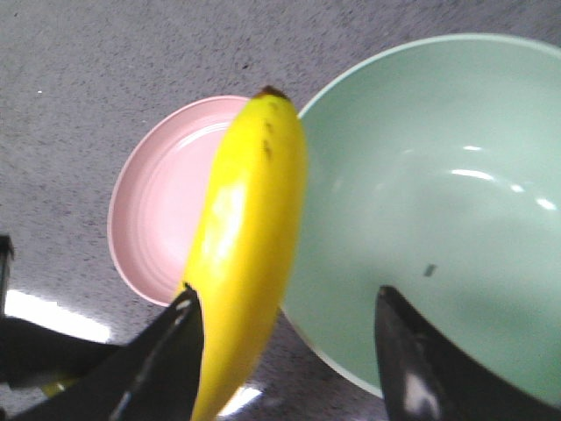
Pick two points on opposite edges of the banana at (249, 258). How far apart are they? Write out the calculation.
Physical size ≈ 3.9 cm
Endpoints: (193, 243), (289, 270)
Size in pixels = √((289 − 193)² + (270 − 243)²) = 100 px
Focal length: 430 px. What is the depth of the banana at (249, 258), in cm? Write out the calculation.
Distance from the camera = focal length × physical size ÷ size in pixels = 430 × 3.9 ÷ 100 = 16.8 cm
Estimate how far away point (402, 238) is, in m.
0.299
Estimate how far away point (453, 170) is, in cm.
29.7
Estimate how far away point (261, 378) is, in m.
0.312
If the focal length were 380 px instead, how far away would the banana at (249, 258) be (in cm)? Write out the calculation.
Distance from the camera = focal length × physical size ÷ size in pixels = 380 × 3.9 ÷ 100 = 14.8 cm
